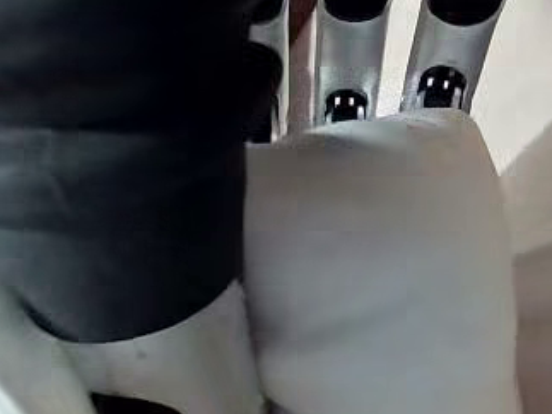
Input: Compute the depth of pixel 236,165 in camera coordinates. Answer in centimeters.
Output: The depth is 7.0 centimeters.
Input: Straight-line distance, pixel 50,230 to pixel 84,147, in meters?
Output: Looks like 0.013 meters.
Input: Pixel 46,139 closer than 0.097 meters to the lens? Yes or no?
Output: yes
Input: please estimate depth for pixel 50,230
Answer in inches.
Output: 2.6 inches.
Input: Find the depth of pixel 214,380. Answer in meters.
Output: Estimated at 0.074 meters.
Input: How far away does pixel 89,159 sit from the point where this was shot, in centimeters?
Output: The depth is 6.1 centimeters.
